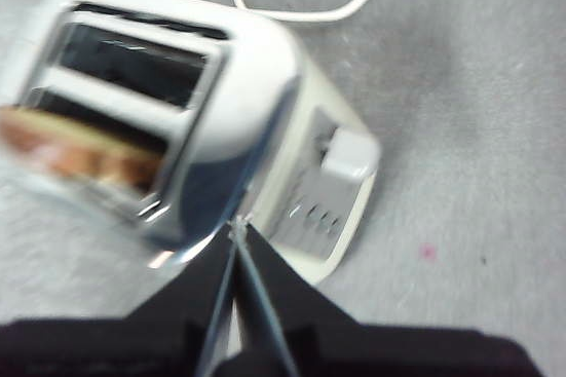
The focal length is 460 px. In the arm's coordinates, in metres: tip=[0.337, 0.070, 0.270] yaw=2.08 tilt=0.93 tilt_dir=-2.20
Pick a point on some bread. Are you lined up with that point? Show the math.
Bread: pixel (67, 148)
Going straight down, the gripper lands at: (416, 313)
Error right in the image ≈ -0.121 m
Error up in the image ≈ 0.065 m
Image right, in the arm's axes = (cos(yaw), sin(yaw)) = (cos(2.08), sin(2.08)) = (-0.487, 0.873)
Image up, in the arm's axes = (-sin(yaw), cos(yaw)) = (-0.873, -0.487)
Move = error right × image right + error up × image up = -0.121 × (-0.487, 0.873) + 0.065 × (-0.873, -0.487) = (0.002, -0.137) m
Goal = tip + move = (0.337, 0.070) + (0.002, -0.137) = (0.339, -0.067) m
Length of the move = √(0.002² + (-0.137)²) = 0.137 m
Lined up (within 0.02 m)? 0.137 ≥ 0.02, so no
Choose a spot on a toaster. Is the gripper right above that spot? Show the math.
Toaster: pixel (209, 82)
Going straight down, the gripper lands at: (416, 313)
Error right in the image ≈ -0.060 m
Error up in the image ≈ 0.107 m
Image right, in the arm's axes = (cos(yaw), sin(yaw)) = (cos(2.08), sin(2.08)) = (-0.487, 0.873)
Image up, in the arm's axes = (-sin(yaw), cos(yaw)) = (-0.873, -0.487)
Move = error right × image right + error up × image up = -0.060 × (-0.487, 0.873) + 0.107 × (-0.873, -0.487) = (-0.064, -0.104) m
Goal = tip + move = (0.337, 0.070) + (-0.064, -0.104) = (0.273, -0.034) m
Length of the move = √((-0.064)² + (-0.104)²) = 0.122 m
Lined up (within 0.02 m)? 0.122 ≥ 0.02, so no
